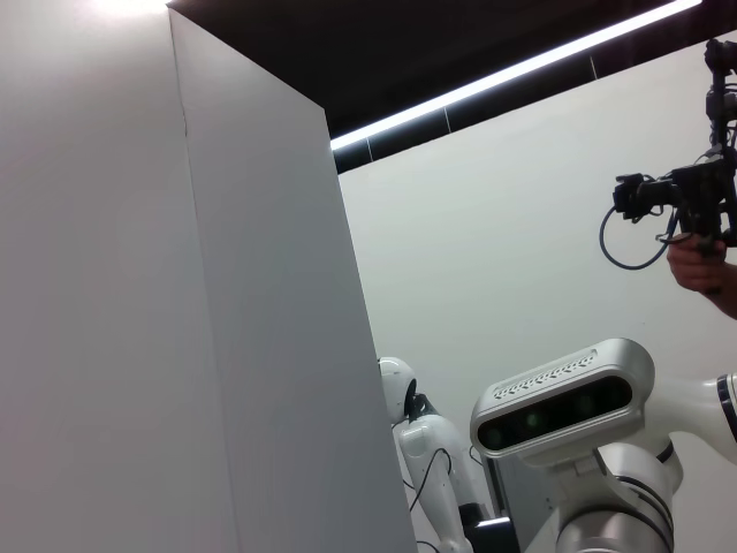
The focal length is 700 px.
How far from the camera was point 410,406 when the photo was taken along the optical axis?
7.503 feet

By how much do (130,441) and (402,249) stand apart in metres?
2.34

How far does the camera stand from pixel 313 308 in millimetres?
1135

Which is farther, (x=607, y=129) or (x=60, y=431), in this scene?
(x=607, y=129)

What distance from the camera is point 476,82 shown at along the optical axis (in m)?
4.33

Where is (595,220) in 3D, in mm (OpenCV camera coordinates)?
(877, -218, 2627)

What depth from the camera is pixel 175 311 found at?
83.2 cm

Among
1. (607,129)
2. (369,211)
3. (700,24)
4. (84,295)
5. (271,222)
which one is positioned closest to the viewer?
(84,295)

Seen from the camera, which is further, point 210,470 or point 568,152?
point 568,152

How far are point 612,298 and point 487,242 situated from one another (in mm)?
518

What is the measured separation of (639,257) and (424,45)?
2264mm

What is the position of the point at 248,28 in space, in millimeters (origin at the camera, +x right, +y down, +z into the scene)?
(-633, -1419, 3989)

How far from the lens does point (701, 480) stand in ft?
7.59

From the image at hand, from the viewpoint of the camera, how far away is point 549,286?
8.676 ft

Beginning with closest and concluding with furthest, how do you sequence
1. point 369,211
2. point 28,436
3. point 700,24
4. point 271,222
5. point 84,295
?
point 28,436 → point 84,295 → point 271,222 → point 369,211 → point 700,24

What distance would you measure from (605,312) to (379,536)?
172.8 cm

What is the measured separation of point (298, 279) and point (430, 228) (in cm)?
186.1

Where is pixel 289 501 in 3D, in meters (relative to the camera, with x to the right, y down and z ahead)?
(-0.091, 0.287, 0.908)

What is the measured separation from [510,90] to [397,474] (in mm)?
3717

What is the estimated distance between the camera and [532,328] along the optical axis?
2638 mm

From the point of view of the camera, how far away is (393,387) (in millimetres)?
2296

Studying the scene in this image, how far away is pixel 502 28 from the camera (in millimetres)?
4164

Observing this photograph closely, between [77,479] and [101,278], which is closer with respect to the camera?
[77,479]
